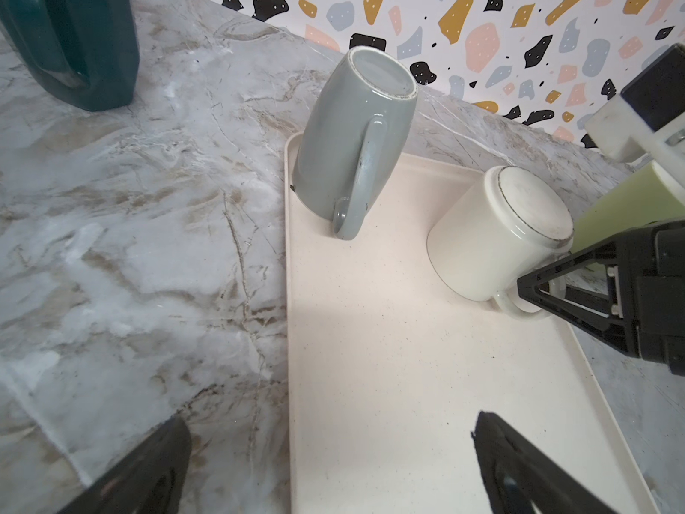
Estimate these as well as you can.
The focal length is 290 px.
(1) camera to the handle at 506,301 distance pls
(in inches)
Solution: 10.1 in
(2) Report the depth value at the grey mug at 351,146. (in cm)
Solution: 19.9 cm
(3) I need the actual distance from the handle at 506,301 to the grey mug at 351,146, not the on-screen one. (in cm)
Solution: 18.5 cm
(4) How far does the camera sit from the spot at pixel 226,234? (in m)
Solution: 0.213 m
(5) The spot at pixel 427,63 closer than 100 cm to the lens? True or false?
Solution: True
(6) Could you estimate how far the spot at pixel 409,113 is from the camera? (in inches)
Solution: 7.7 in
